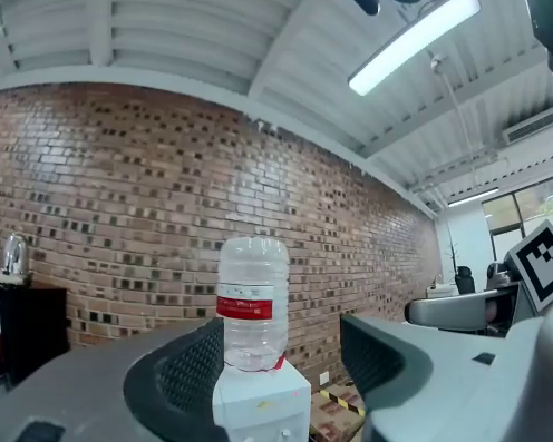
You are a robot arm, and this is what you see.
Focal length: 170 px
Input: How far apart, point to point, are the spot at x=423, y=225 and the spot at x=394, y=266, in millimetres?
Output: 2048 mm
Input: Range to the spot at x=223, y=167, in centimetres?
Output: 105.9 cm
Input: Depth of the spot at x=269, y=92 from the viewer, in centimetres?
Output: 151.0 cm
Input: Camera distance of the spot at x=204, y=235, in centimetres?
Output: 89.0 cm
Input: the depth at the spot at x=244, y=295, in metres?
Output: 0.449 m
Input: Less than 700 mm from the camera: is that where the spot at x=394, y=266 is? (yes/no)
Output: no
